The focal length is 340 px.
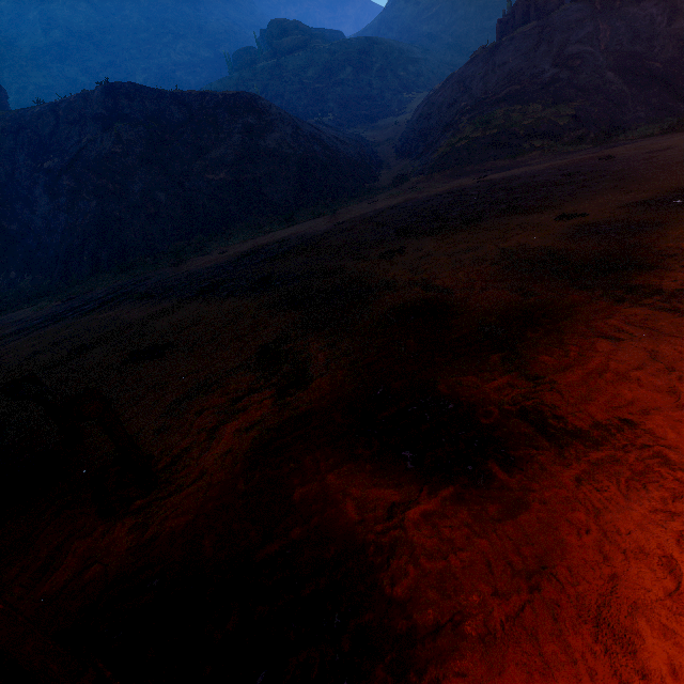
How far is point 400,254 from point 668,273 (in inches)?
186

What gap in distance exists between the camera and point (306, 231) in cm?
1559

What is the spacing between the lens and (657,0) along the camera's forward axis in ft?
66.3

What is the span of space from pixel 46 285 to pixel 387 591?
27368mm

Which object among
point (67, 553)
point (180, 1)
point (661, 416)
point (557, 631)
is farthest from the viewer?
point (180, 1)

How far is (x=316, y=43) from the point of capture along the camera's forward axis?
55.2m

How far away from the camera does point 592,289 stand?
4.04m

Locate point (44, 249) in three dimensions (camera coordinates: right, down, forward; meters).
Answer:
(-20.87, -6.48, 23.98)

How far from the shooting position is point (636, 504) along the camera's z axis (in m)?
1.84

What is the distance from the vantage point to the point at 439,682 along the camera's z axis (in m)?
1.42

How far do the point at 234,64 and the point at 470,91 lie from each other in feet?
184

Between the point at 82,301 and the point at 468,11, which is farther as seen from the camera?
the point at 468,11

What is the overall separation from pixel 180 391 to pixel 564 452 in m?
4.17

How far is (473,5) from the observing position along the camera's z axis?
5959cm

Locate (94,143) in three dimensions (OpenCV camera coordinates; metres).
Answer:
(-18.28, -14.65, 25.27)

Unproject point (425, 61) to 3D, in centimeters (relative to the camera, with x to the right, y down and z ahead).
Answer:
(1379, -4612, 5622)

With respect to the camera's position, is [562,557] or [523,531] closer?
[562,557]

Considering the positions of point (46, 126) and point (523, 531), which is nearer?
point (523, 531)

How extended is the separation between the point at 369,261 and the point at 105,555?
686 centimetres

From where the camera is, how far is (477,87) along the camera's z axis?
25984mm

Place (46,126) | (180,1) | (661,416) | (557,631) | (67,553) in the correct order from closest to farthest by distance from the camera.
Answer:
(557,631), (661,416), (67,553), (46,126), (180,1)

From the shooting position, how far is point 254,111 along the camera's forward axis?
26.1 m

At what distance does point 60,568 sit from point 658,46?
32.3 metres
